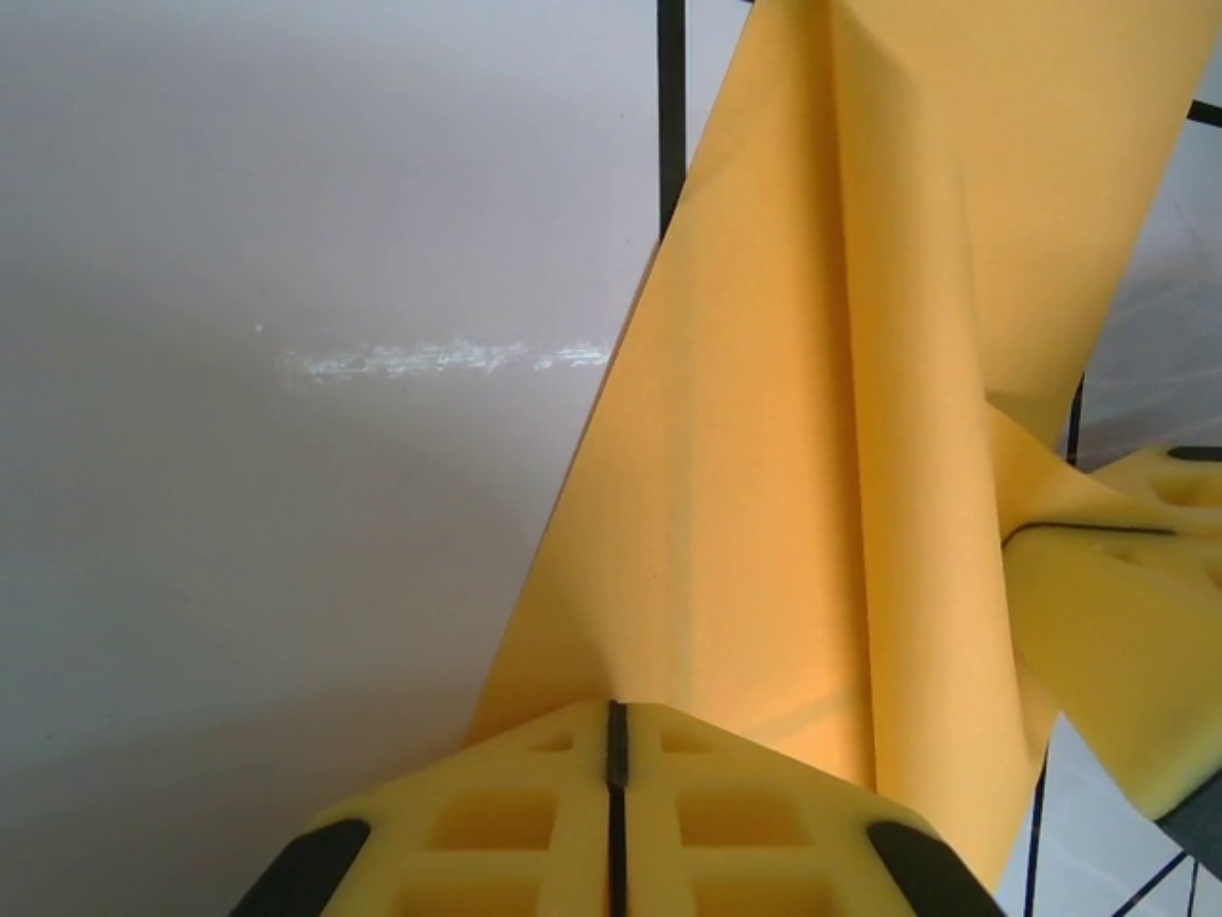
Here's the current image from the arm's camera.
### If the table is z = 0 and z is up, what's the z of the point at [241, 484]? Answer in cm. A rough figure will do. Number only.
0

